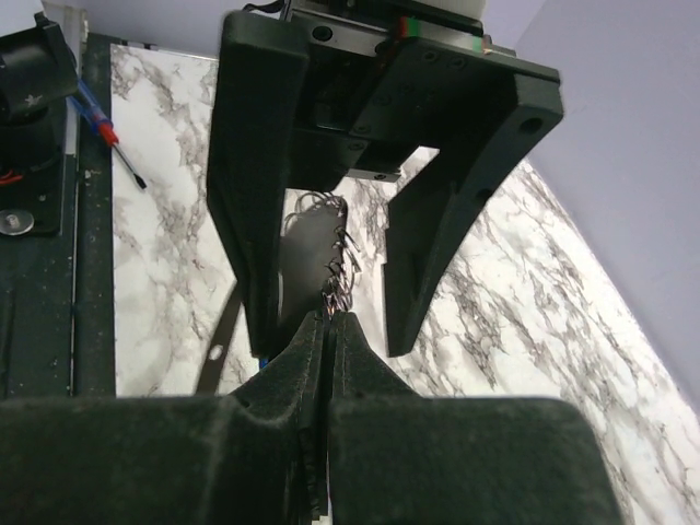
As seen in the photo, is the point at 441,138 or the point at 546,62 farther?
the point at 546,62

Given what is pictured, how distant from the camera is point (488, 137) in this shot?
0.462 feet

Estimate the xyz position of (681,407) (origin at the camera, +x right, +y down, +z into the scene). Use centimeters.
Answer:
(45.4, 19.6, 58.5)

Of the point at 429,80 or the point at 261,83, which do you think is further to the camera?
the point at 429,80

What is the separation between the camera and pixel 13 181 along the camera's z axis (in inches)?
15.93

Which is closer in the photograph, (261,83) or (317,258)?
(261,83)

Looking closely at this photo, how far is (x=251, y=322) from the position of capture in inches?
6.47

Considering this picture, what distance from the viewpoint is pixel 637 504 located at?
46.7 centimetres

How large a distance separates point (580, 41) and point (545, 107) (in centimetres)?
76.5

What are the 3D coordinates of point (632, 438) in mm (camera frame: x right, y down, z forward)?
(343, 212, 520)

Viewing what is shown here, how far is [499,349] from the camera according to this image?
52.1 cm

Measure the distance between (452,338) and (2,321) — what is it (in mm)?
434

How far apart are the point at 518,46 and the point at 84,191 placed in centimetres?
81.7

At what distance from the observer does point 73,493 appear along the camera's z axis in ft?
0.097

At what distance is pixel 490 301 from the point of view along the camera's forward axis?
0.563 meters

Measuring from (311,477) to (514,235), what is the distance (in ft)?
2.159

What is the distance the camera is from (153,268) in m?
0.417

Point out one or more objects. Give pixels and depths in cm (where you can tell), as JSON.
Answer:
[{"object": "black base rail", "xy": [44, 273], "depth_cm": 37.6}, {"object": "rings", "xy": [338, 268]}]
